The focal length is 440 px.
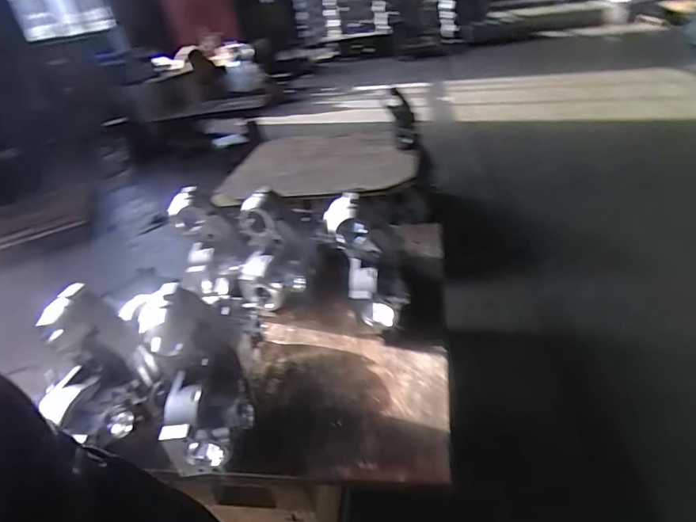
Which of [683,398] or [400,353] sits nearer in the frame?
[400,353]

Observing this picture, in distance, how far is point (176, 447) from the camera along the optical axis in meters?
0.883

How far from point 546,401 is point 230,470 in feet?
3.525

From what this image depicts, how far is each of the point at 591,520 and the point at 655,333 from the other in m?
0.632

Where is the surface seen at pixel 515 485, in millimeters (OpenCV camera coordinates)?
(508, 682, 1331)

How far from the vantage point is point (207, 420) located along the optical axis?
90.8 cm

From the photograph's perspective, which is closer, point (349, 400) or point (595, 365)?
point (349, 400)

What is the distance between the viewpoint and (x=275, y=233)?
140.4 cm

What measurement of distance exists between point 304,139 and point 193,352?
2120 mm

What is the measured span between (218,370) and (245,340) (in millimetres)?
163

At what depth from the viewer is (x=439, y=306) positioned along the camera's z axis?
4.584 feet

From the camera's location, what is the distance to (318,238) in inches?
60.72

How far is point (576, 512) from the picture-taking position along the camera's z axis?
1.234 metres

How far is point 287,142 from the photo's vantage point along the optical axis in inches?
112.13

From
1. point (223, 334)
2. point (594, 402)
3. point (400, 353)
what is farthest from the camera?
point (594, 402)

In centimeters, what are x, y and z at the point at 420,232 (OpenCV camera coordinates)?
(26.6, -10.6, 163.3)

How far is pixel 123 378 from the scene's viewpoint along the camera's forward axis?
1.046 m

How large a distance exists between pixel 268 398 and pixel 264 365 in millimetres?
120

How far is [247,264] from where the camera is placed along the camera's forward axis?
1.421 meters

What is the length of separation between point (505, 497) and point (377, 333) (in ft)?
2.128

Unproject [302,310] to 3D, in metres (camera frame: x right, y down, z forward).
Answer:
(-0.144, 0.153, 1.389)

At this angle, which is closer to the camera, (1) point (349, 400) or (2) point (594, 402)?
(1) point (349, 400)

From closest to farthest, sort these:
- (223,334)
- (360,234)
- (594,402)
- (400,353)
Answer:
1. (223,334)
2. (400,353)
3. (360,234)
4. (594,402)
